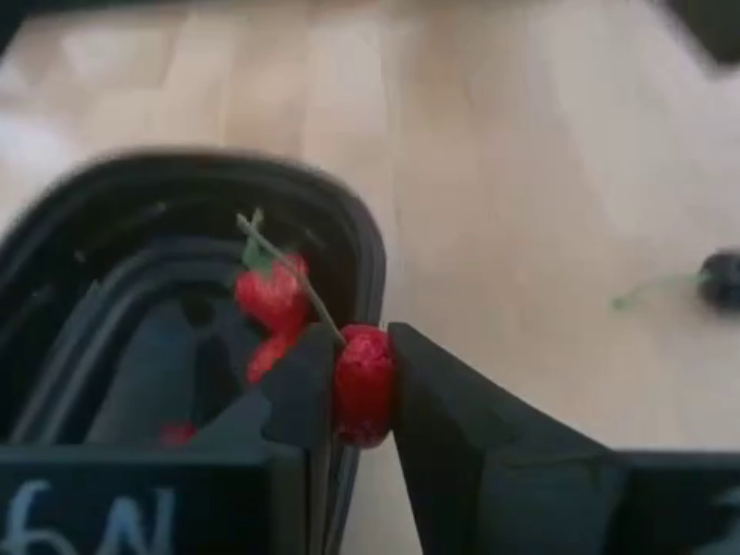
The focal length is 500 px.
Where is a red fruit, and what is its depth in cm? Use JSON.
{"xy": [364, 363], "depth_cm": 9.1}
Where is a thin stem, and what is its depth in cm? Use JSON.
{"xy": [244, 224], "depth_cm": 21.4}
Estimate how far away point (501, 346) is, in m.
0.204
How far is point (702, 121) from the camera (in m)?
0.255
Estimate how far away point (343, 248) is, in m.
0.196
